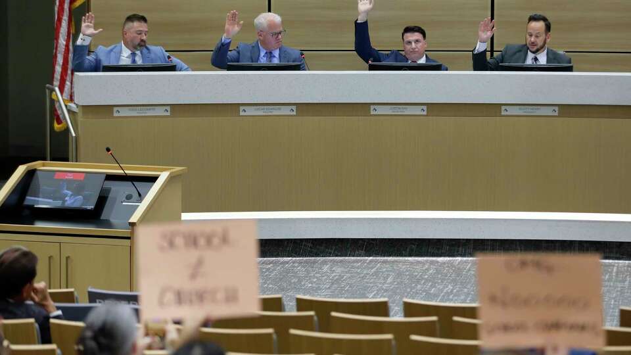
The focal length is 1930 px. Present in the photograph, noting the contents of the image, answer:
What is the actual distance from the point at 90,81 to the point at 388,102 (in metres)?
2.19

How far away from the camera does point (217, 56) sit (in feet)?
51.1

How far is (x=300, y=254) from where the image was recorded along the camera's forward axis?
1412cm

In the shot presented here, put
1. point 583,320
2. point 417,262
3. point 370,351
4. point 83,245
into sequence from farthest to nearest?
1. point 417,262
2. point 83,245
3. point 370,351
4. point 583,320

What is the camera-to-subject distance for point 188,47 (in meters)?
19.3

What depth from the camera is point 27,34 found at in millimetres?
23359

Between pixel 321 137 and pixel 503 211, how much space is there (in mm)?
1465

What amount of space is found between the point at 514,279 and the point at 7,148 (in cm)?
1955

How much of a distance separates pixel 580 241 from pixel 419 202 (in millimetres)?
1265

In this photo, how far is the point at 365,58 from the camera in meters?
16.4

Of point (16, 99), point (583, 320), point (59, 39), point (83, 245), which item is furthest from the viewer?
point (16, 99)

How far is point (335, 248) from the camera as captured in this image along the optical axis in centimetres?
1418

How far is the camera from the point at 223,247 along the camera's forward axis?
4906 mm

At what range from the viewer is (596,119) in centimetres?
1412

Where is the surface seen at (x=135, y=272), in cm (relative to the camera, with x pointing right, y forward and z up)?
(-91, 977, -48)

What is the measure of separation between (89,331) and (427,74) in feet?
30.7

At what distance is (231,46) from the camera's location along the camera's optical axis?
749 inches

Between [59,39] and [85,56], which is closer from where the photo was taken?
[85,56]

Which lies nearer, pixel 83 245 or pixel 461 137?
pixel 83 245

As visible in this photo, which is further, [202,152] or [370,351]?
[202,152]

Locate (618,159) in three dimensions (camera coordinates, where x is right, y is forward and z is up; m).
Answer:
(2.23, 14.17, 0.13)

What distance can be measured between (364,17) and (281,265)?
10.2 ft

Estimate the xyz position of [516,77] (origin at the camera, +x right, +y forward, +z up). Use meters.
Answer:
(1.45, 13.93, 0.72)
